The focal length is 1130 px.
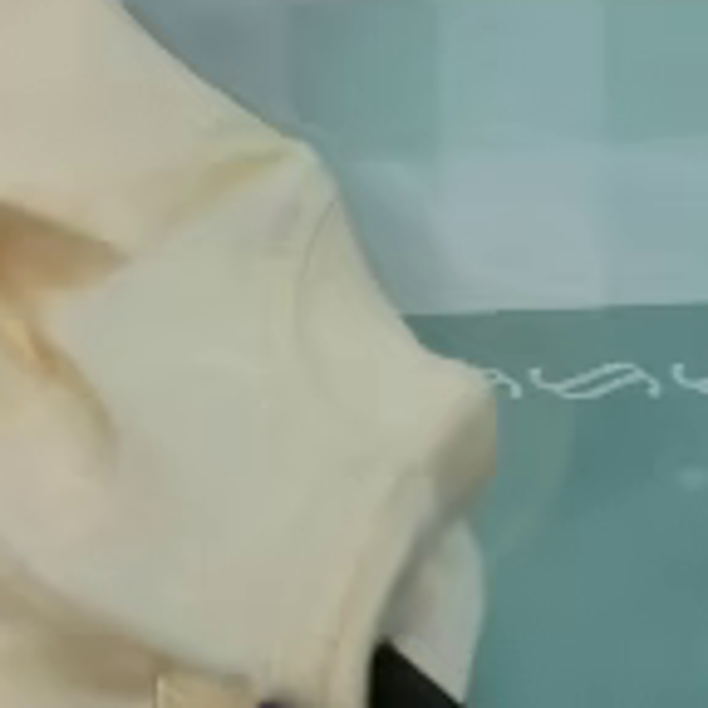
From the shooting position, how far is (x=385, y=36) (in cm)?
29.5

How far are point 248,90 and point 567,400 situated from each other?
117 millimetres

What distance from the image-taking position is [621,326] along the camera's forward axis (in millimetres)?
288

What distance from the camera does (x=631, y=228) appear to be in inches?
11.21

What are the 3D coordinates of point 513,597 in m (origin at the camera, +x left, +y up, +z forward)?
(-0.044, -0.066, 0.303)

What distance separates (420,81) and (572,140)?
42 millimetres

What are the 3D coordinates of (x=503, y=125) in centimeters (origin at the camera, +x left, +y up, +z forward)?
(-3.8, 5.7, 29.0)

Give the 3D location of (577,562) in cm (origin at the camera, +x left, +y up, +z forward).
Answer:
(-6.0, -5.6, 29.8)

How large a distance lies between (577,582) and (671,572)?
0.080 feet

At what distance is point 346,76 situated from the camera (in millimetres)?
299

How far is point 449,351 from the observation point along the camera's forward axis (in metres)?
0.301

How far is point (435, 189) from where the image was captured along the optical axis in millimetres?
297

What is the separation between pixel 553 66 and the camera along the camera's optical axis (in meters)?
0.286

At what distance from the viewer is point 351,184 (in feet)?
0.992

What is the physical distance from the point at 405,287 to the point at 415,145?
0.036 meters

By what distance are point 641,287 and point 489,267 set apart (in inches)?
1.52

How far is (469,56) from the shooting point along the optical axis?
0.953ft

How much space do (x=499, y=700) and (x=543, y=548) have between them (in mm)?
47
